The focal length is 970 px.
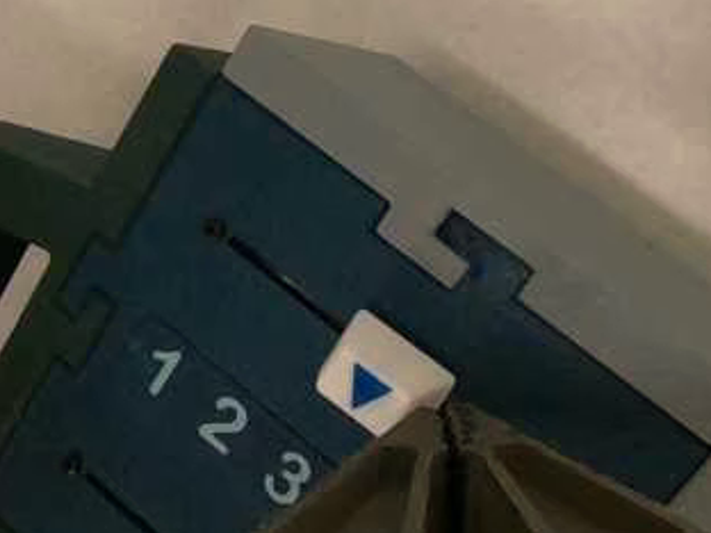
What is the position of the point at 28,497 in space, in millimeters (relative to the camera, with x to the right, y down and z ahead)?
(-63, 45, 190)

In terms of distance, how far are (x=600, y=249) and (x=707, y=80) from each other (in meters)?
0.07

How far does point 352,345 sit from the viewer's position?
0.16 meters

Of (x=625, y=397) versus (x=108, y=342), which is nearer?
(x=625, y=397)

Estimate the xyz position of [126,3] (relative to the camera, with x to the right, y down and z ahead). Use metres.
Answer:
(-0.063, -0.072, 0.268)

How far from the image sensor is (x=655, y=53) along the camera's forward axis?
0.22m

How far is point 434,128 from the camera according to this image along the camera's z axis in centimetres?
17.6

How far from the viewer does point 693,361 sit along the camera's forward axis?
143mm

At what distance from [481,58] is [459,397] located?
107 mm

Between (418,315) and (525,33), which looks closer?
(418,315)

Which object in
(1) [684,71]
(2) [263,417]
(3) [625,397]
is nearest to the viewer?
(3) [625,397]

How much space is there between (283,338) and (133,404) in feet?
0.11

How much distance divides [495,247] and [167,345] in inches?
2.46

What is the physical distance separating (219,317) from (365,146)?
1.57 inches

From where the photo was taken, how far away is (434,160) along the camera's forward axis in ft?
0.51

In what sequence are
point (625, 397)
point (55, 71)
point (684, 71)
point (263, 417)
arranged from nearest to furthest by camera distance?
1. point (625, 397)
2. point (263, 417)
3. point (684, 71)
4. point (55, 71)

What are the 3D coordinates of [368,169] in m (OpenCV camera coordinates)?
(0.002, -0.016, 0.158)

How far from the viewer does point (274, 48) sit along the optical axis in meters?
0.16

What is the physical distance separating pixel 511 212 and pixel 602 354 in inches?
1.03

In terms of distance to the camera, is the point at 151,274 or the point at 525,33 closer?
the point at 151,274

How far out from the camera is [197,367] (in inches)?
6.81

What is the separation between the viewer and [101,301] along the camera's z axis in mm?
179

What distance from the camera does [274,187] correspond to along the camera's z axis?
0.536 feet
